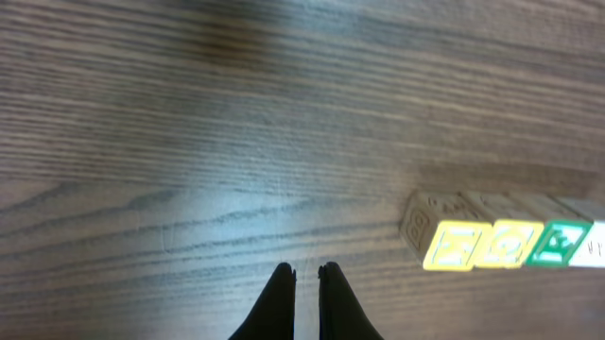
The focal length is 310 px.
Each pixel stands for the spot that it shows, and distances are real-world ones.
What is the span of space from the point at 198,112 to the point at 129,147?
0.036 meters

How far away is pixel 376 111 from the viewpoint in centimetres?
15.1

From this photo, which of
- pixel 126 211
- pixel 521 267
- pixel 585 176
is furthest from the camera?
pixel 521 267

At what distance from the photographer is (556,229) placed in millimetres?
160

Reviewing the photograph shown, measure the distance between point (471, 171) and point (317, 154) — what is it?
0.091 metres

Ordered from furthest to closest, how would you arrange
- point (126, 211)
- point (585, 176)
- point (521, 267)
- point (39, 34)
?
1. point (521, 267)
2. point (585, 176)
3. point (126, 211)
4. point (39, 34)

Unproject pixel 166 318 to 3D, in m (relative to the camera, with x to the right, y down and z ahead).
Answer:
(-0.085, 0.092, 0.189)

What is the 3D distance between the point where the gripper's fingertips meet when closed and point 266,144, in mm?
74

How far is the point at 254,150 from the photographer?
0.493ft

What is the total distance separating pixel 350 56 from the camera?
0.451 feet

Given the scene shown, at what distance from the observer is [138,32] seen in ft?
0.400

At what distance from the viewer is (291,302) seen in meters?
0.074

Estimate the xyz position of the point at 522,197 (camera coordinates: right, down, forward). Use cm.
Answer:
(13.0, 1.6, 18.1)

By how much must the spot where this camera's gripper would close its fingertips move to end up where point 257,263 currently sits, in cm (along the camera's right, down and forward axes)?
(-2.6, 2.0, 8.5)

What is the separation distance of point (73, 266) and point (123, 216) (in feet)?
0.144

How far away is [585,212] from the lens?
0.176 m

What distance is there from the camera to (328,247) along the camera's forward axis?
0.601ft

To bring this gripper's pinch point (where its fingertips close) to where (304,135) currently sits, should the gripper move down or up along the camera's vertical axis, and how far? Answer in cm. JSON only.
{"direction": "up", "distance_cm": 5.1}

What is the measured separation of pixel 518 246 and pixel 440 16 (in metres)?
0.124

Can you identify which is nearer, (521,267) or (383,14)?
(383,14)

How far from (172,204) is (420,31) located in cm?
14.5

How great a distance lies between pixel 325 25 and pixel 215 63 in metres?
0.050

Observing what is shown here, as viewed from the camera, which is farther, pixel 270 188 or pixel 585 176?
pixel 585 176

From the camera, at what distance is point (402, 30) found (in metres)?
0.136

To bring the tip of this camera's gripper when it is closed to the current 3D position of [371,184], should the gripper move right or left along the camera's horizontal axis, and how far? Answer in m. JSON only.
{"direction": "right", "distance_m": 0.038}

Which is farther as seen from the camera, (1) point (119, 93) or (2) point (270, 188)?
(2) point (270, 188)

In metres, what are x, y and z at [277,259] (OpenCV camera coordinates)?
(-0.016, 0.052, 0.181)
